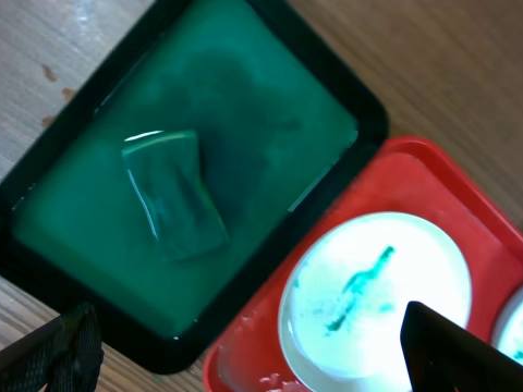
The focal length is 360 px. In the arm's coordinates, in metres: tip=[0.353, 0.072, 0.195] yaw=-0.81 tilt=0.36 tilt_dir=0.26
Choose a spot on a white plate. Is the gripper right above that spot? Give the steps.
White plate: at (344, 358)
Spot straight below the gripper: (208, 205)
Offset right in the picture ≈ 0.130 m
Offset up in the picture ≈ -0.157 m
Picture right, in the arm's axes = (cos(yaw), sin(yaw)) = (cos(-0.81), sin(-0.81)) = (0.689, -0.724)
Picture up, in the arm's axes = (-sin(yaw), cos(yaw)) = (0.724, 0.689)
Move = offset right × picture right + offset up × picture up = 0.130 × (0.689, -0.724) + (-0.157) × (0.724, 0.689) = (-0.024, -0.202) m
Target = tip + move = (0.353, 0.072) + (-0.024, -0.202) = (0.329, -0.130) m
Distance to move = √((-0.024)² + (-0.202)²) = 0.203 m
Lined up (within 0.02 m)? 0.203 ≥ 0.02, so no
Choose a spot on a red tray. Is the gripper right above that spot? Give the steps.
Red tray: at (412, 183)
Spot straight below the gripper: (208, 205)
Offset right in the picture ≈ 0.186 m
Offset up in the picture ≈ 0.013 m
Picture right, in the arm's axes = (cos(yaw), sin(yaw)) = (cos(-0.81), sin(-0.81)) = (0.689, -0.724)
Picture up, in the arm's axes = (-sin(yaw), cos(yaw)) = (0.724, 0.689)
Move = offset right × picture right + offset up × picture up = 0.186 × (0.689, -0.724) + 0.013 × (0.724, 0.689) = (0.138, -0.126) m
Target = tip + move = (0.353, 0.072) + (0.138, -0.126) = (0.491, -0.054) m
Distance to move = √(0.138² + (-0.126)²) = 0.187 m
Lined up (within 0.02 m)? 0.187 ≥ 0.02, so no
